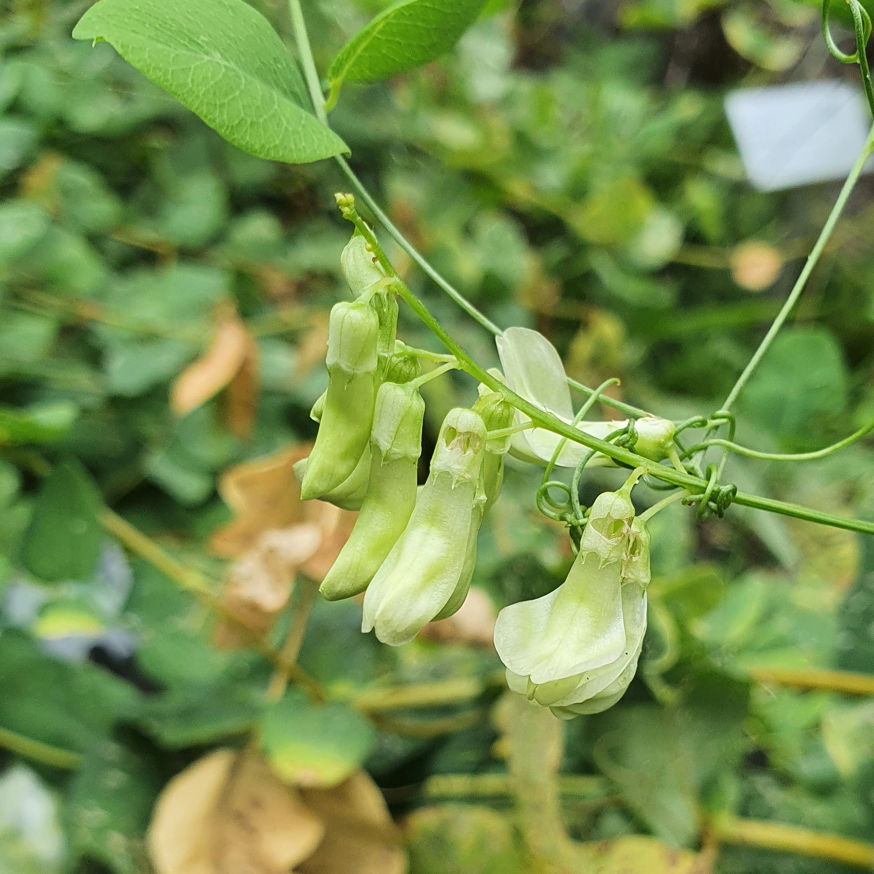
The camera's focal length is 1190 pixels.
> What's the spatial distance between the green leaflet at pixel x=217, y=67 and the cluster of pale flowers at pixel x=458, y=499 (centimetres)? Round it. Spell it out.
Six centimetres
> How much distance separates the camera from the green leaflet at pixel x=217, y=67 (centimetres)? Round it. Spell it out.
Fourteen centimetres
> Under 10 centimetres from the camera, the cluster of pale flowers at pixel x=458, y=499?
No
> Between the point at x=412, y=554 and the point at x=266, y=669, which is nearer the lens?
The point at x=412, y=554
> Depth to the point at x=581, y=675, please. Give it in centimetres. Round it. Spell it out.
Fifteen centimetres
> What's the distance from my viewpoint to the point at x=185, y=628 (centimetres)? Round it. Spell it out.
Twenty-seven centimetres
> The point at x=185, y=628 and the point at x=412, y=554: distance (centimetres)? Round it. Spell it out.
Fourteen centimetres
